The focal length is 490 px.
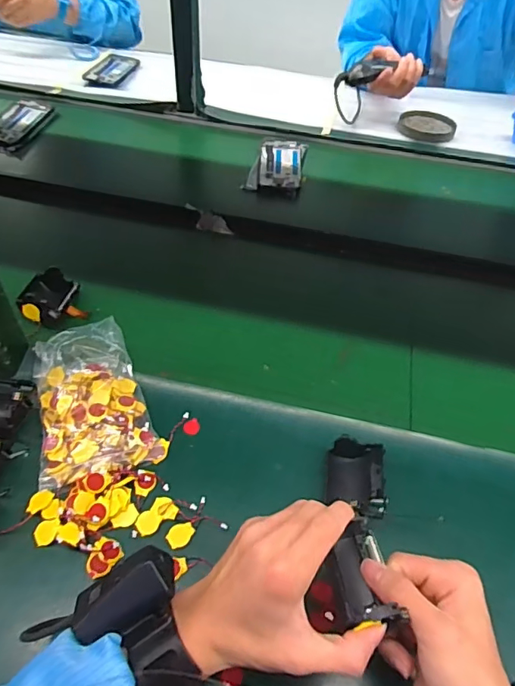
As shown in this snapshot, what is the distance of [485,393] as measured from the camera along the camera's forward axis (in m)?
0.558

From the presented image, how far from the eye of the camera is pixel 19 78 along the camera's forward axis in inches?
40.28

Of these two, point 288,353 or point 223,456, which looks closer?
point 223,456

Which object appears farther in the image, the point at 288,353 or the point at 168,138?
the point at 168,138

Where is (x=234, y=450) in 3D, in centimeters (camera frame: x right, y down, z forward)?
(-2.3, 10.9, 49.5)

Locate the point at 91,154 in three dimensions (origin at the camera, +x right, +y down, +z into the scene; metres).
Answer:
(-0.326, -0.369, 0.955)

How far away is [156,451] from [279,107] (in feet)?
2.700

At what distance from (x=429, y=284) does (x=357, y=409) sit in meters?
0.288

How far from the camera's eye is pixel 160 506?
44.8 centimetres

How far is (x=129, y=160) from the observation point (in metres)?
0.999

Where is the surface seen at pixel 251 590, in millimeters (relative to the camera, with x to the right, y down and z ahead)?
(-4, 153, 301)

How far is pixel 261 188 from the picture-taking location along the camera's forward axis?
0.829m

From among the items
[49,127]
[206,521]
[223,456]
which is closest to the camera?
[206,521]

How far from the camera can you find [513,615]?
0.420 meters

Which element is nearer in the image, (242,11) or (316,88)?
(316,88)

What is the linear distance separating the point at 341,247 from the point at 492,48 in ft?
2.471

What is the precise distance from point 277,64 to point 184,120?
1277mm

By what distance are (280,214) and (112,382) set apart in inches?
18.23

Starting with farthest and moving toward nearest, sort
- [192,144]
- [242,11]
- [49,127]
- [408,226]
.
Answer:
[242,11] > [408,226] > [192,144] > [49,127]

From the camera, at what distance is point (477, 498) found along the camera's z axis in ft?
1.532

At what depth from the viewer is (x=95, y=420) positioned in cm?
47.2

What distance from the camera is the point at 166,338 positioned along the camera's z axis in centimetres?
57.9

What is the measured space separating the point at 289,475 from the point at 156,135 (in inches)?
31.62
